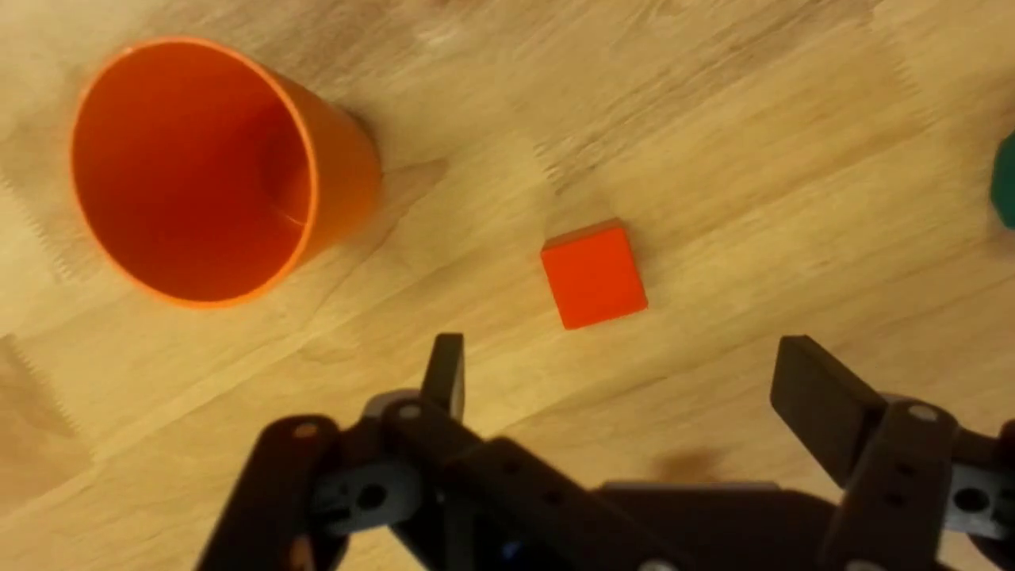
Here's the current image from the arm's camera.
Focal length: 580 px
is the red-orange block thinner than 7 centimetres across
(yes/no)
Answer: yes
